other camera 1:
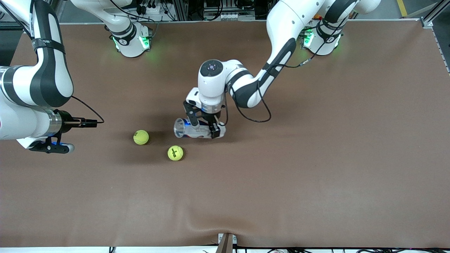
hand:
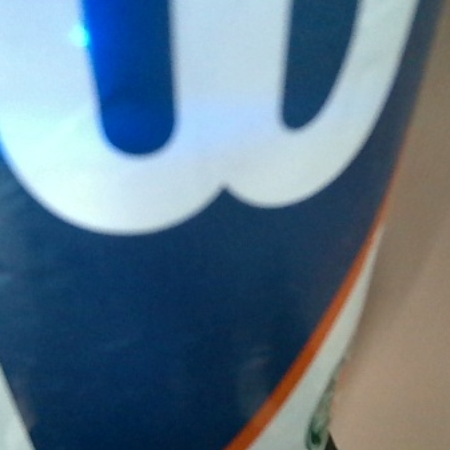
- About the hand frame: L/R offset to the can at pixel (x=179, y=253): 8 mm to the right
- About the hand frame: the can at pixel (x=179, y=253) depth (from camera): 48 mm
